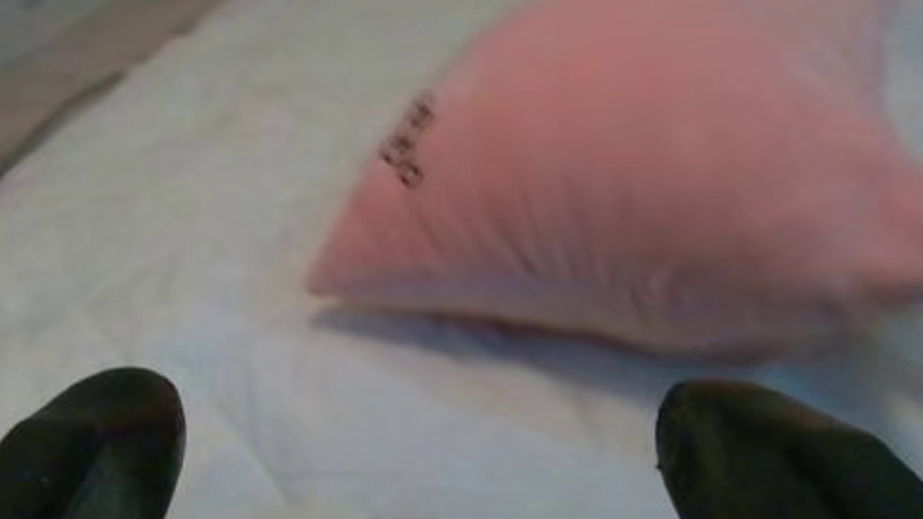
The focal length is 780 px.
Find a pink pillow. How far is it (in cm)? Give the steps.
Location: (661, 161)
Opposite edges: (393, 132), (917, 164)
Size in pixels = sqrt((917 - 393)**2 + (164 - 132)**2) = 525 px
Real size ~ 21.4 cm
Depth = focal length * real size / size in pixels = 780 * 21.4 / 525 = 31.8 cm
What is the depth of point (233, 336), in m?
0.405
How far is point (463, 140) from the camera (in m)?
0.347
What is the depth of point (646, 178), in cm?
30.0
